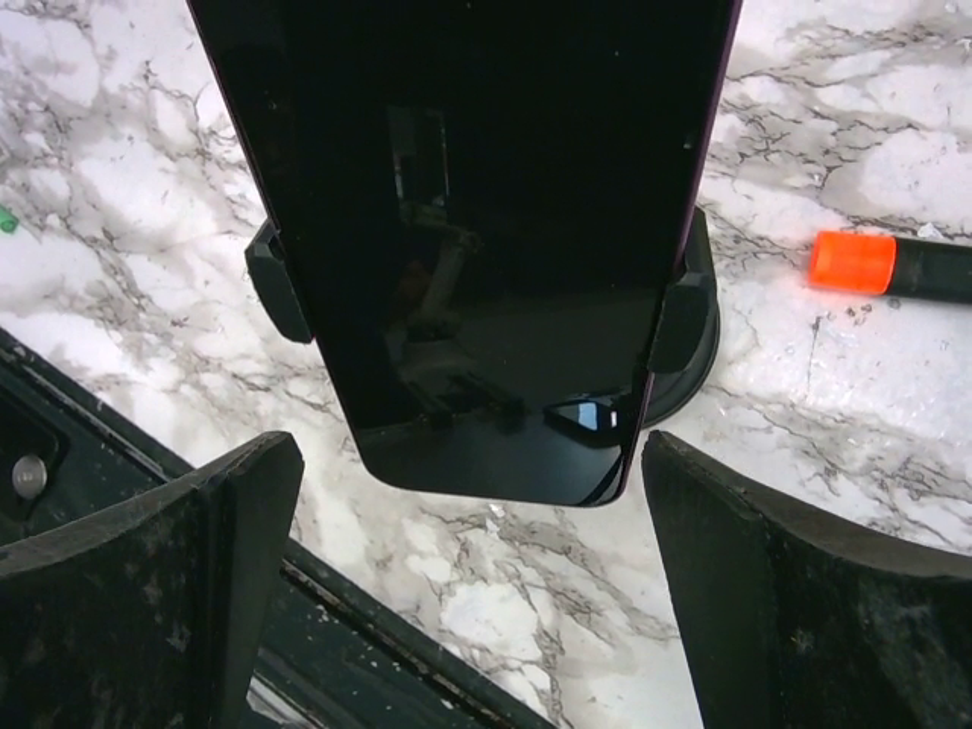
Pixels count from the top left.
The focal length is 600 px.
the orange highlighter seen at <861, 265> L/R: right
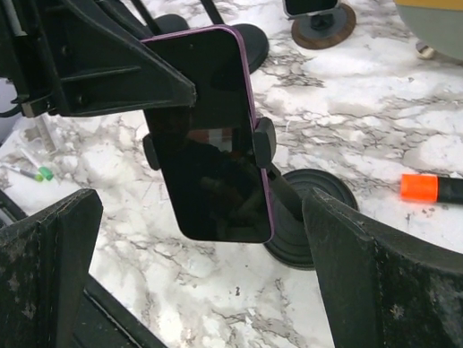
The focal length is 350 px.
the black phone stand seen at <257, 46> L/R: right
